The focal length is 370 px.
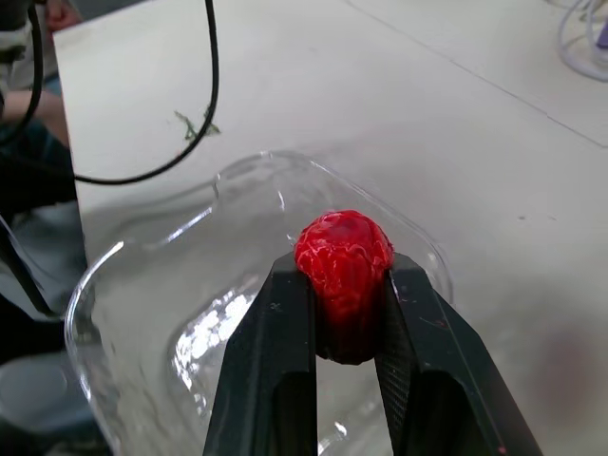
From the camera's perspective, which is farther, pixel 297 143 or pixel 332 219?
pixel 297 143

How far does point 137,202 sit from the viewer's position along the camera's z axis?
32.7 centimetres

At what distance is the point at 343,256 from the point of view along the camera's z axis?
0.237ft

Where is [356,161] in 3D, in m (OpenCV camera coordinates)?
(0.044, -0.057, 0.317)

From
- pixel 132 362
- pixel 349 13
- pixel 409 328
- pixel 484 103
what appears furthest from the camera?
pixel 349 13

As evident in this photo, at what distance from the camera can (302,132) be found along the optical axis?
1.155ft

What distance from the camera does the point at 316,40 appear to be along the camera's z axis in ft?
1.502

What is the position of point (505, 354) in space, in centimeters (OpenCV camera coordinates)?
(11.0, 7.0, 20.1)

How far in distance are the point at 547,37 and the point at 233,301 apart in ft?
1.365

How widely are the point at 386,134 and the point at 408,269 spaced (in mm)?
276

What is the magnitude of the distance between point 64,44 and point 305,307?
27.37 inches

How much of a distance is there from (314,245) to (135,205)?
0.961 ft

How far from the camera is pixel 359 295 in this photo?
0.072 m

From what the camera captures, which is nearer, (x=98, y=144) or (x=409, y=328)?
(x=409, y=328)

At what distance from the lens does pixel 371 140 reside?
0.330 metres

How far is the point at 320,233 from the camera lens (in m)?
0.077

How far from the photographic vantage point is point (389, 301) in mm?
71

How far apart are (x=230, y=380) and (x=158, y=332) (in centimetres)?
21.4

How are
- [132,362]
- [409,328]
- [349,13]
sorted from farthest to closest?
[349,13] > [132,362] > [409,328]

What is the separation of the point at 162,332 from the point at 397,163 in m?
0.220

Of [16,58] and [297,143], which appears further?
[297,143]

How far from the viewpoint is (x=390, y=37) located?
43.6 cm

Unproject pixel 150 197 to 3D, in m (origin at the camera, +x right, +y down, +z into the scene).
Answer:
(-0.138, -0.028, 0.327)
